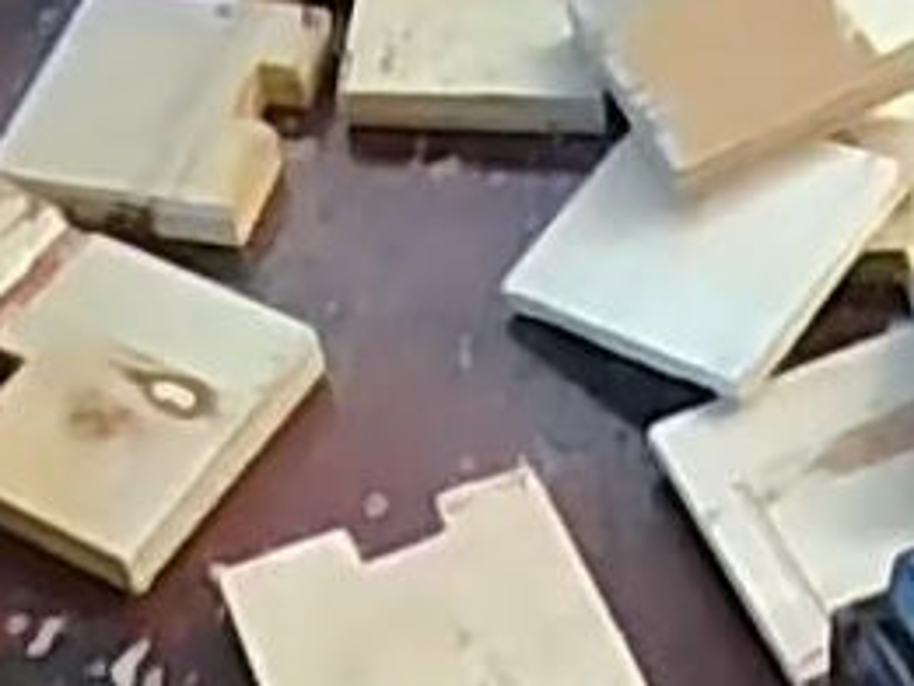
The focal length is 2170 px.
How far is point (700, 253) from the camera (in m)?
0.645
